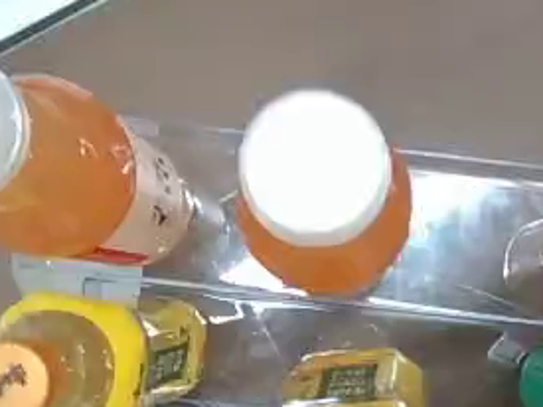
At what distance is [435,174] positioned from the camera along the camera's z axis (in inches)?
15.00

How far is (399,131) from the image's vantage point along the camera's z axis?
0.585m

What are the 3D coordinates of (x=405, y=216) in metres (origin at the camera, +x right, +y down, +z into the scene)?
(0.047, 0.005, 0.263)

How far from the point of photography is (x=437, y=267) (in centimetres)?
37.7

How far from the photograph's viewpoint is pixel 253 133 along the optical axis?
202 mm

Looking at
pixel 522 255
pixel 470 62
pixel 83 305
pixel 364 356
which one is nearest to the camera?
pixel 364 356

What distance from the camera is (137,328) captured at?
33.3 cm

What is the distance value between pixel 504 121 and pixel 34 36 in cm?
36.0

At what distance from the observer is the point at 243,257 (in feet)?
1.278

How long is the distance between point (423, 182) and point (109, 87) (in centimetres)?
31.1

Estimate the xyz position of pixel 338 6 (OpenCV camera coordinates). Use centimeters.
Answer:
(5.3, -14.8, 60.2)

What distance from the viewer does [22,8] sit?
24.56 inches

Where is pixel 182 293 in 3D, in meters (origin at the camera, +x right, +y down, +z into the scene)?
(-0.044, 0.046, 0.394)

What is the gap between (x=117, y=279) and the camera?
382 millimetres

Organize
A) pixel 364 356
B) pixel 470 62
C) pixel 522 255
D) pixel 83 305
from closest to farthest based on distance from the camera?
pixel 364 356 → pixel 83 305 → pixel 522 255 → pixel 470 62

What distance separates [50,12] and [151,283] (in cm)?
31.2

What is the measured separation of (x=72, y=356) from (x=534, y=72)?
427mm

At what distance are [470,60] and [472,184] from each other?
0.235 metres

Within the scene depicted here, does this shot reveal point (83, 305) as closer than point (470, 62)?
Yes

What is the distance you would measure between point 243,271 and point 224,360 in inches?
5.60

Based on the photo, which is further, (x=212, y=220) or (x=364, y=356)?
(x=212, y=220)

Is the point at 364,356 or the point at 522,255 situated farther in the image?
the point at 522,255

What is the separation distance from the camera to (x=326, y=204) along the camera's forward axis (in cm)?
19.8
